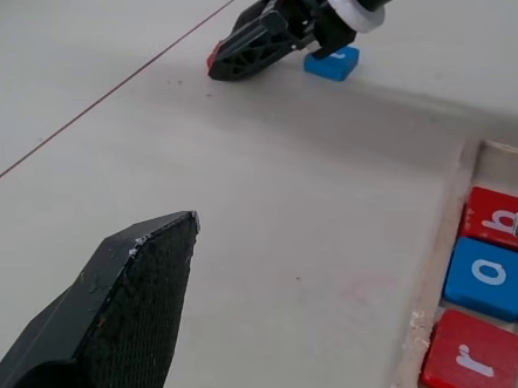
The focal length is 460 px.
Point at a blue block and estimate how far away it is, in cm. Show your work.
Position in the image: (329, 62)
Edge pixels: (307, 71), (357, 60)
Size in pixels = √((357 − 307)² + (71 − 60)²) = 51 px
Physical size ≈ 3.6 cm
Depth = focal length × physical size / size in pixels = 460 × 3.6 / 51 = 32.5 cm
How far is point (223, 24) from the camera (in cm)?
36.4
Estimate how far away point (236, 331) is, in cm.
18.5
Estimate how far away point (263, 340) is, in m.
0.18
